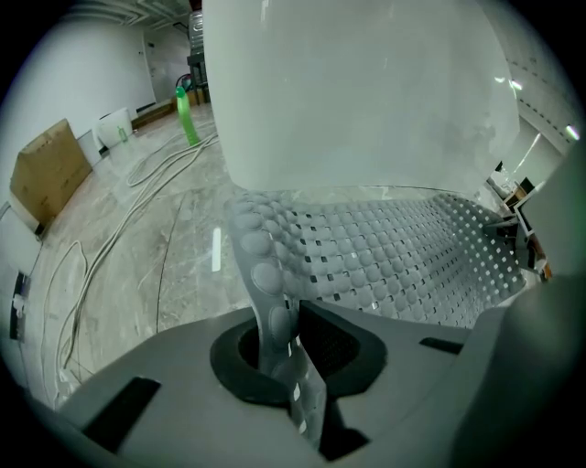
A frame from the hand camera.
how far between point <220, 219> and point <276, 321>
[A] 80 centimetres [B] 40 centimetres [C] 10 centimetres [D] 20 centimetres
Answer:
[D] 20 centimetres
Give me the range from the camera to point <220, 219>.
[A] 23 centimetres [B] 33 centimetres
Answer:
[A] 23 centimetres
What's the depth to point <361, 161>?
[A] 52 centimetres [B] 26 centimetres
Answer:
[B] 26 centimetres
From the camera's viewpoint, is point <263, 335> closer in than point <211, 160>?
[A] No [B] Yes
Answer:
[B] Yes
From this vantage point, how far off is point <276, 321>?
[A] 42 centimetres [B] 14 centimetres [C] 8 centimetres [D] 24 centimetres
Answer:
[C] 8 centimetres
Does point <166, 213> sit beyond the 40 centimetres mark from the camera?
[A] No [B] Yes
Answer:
[A] No
